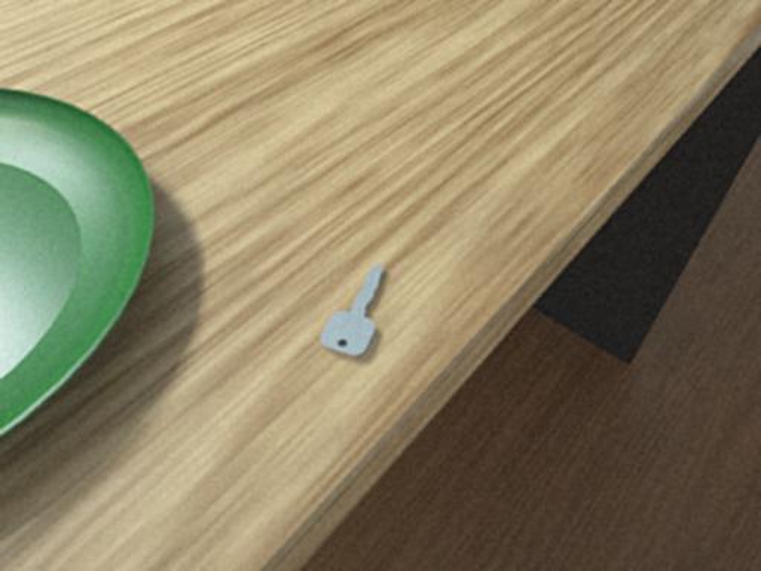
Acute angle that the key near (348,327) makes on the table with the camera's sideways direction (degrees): 70
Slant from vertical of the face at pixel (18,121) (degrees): 64
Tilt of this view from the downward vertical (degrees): 41
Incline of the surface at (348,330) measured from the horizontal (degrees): 0
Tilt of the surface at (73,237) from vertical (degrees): 89
